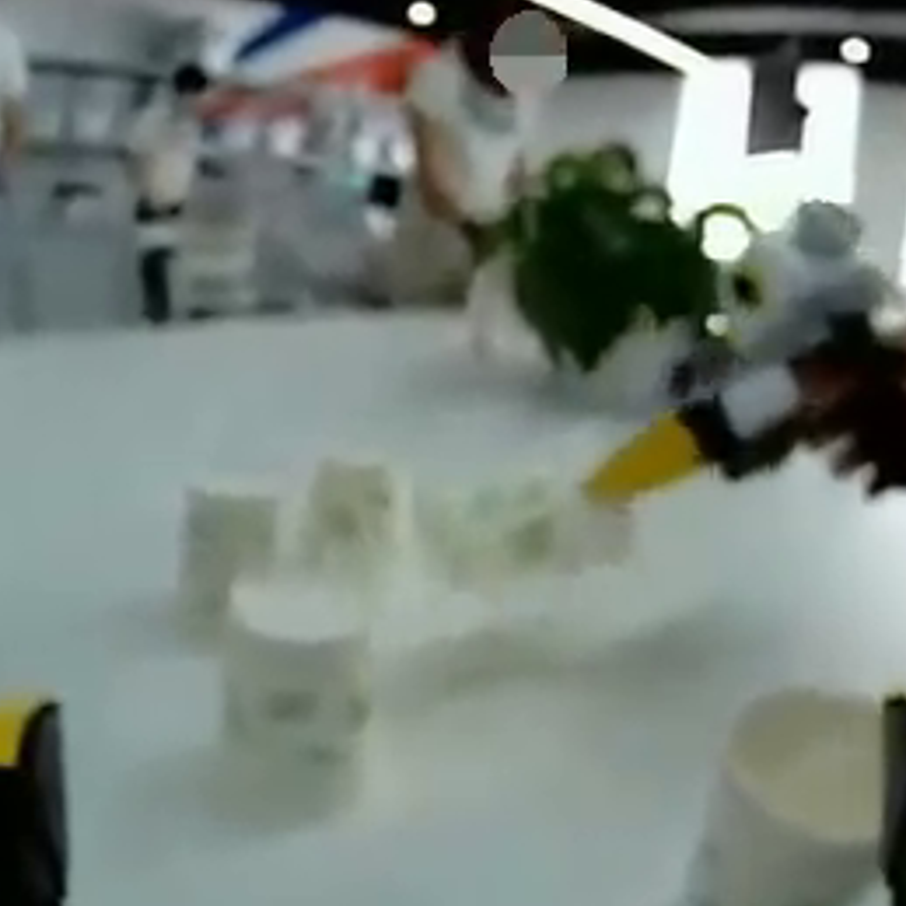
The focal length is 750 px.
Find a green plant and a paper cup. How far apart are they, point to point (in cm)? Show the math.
Green plant: pixel (606, 264), depth ≈ 79.7 cm
Paper cup: pixel (792, 823), depth ≈ 15.4 cm
Gap in the image plane ≈ 26.1 cm
Depth gap = 79.7 - 15.4 = 64.3 cm
Distance = √(gap in the image plane² + depth gap²) = √(26.1² + 64.3²) = 69.4 cm
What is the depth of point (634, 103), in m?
5.71
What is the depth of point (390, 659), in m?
0.37
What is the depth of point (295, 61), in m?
5.32
